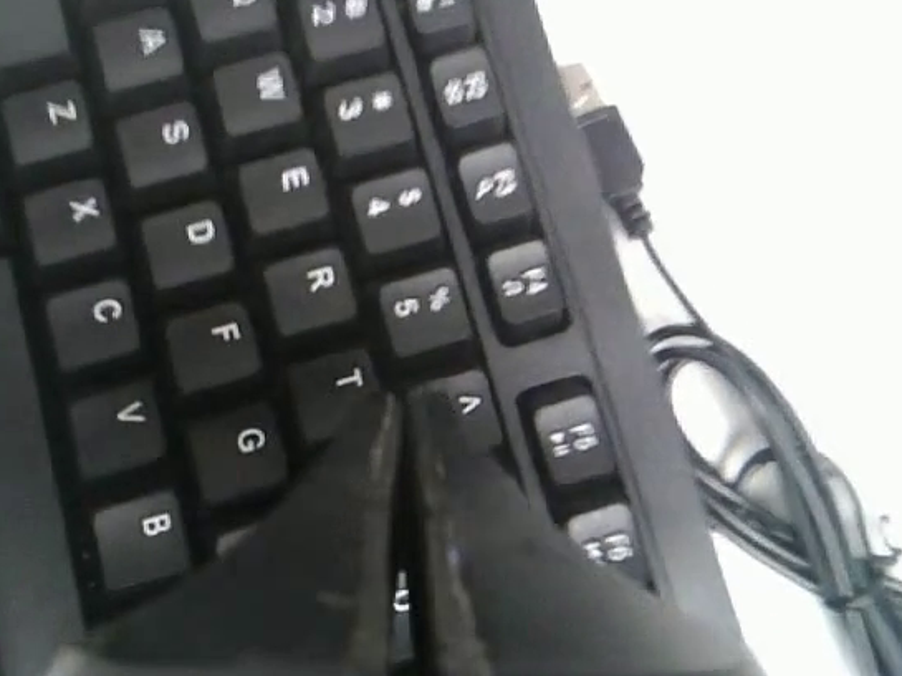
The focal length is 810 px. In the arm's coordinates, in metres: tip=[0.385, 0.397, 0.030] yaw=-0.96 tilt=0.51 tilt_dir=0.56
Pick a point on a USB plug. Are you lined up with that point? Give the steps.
USB plug: at (603, 133)
Going straight down, the gripper lands at: (396, 477)
Error right in the image: about 0.042 m
Error up in the image: about 0.069 m
Image right, in the arm's axes = (cos(yaw), sin(yaw)) = (cos(-0.96), sin(-0.96)) = (0.574, -0.819)
Image up, in the arm's axes = (-sin(yaw), cos(yaw)) = (0.819, 0.574)
Move = error right * image right + error up * image up = 0.042 * (0.574, -0.819) + 0.069 * (0.819, 0.574) = (0.081, 0.005) m
New position = tip + move = (0.385, 0.397) + (0.081, 0.005) = (0.466, 0.402) m
Length of the move = sqrt(0.081^2 + 0.005^2) = 0.081 m
Lined up (within 0.02 m)? 0.081 >= 0.02, so no
